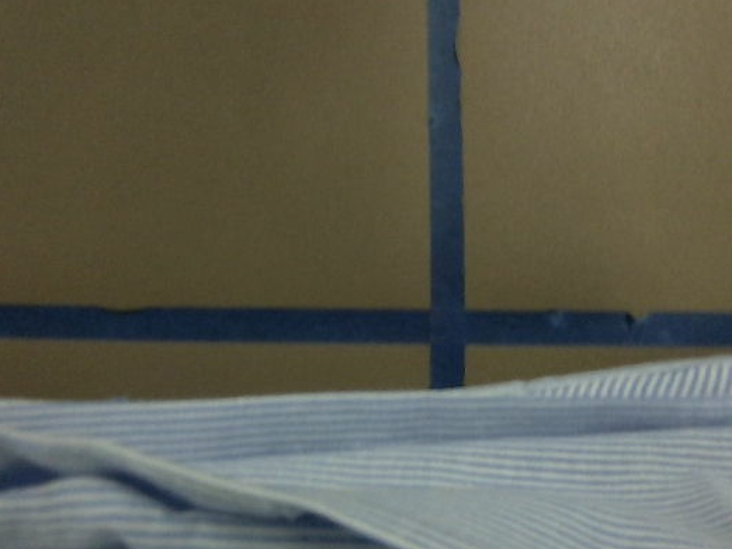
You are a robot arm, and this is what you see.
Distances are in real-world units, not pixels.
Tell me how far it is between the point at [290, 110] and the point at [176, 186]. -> The distance is about 4.0 cm.
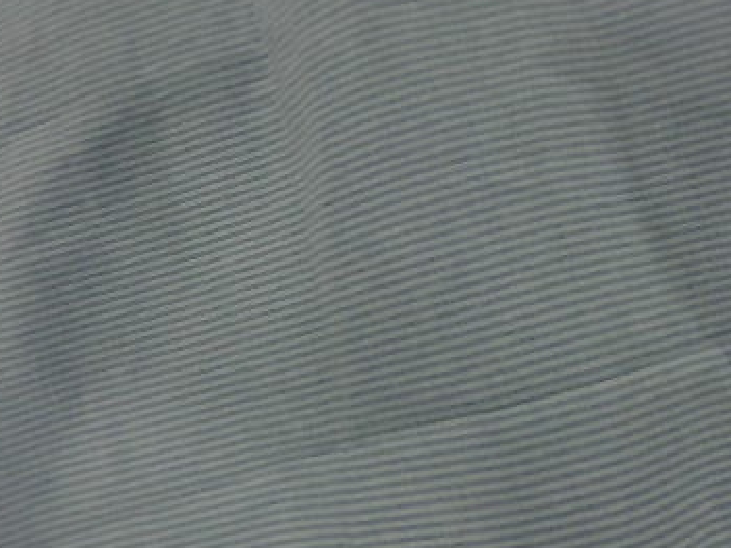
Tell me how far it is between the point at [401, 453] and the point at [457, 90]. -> The distance is about 9.2 cm.
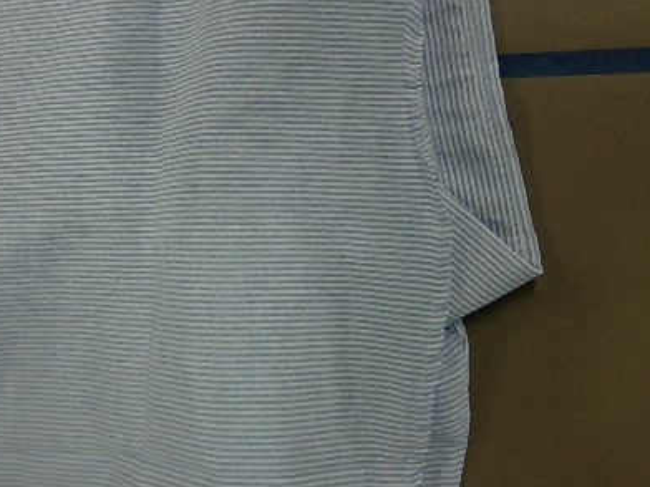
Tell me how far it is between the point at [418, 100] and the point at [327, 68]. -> The distance is about 4.0 cm.
